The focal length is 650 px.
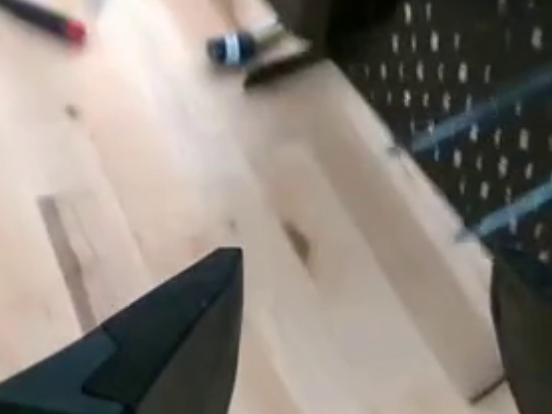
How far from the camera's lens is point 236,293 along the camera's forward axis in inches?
3.85

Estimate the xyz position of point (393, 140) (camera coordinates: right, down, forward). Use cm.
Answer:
(8.1, -4.6, 43.5)

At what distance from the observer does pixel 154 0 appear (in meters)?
0.496

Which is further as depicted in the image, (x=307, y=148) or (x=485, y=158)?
(x=307, y=148)

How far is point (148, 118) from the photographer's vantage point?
44.0 cm

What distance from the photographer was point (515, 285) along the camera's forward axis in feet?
0.305

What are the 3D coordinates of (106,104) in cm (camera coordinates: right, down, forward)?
(-11.5, -7.1, 44.0)

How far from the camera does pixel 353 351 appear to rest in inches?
14.94

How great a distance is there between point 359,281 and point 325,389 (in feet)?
0.230

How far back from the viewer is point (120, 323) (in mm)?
76

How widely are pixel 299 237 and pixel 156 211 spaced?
3.59 inches

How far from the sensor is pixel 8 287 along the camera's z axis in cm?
36.9

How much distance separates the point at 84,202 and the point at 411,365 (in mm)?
220

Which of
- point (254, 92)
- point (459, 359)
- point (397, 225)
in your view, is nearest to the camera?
point (459, 359)

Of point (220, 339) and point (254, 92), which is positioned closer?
point (220, 339)

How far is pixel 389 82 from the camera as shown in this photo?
412 millimetres

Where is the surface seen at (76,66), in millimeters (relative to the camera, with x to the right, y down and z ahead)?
(-140, -99, 453)

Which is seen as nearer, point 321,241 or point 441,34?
point 441,34

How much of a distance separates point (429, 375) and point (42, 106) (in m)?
0.300

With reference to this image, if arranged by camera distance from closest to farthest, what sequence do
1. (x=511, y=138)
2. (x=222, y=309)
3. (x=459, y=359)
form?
(x=222, y=309) < (x=511, y=138) < (x=459, y=359)

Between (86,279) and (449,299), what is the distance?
0.720 ft

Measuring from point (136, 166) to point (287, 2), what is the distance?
16.2 centimetres

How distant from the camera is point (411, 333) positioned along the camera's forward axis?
39.0cm
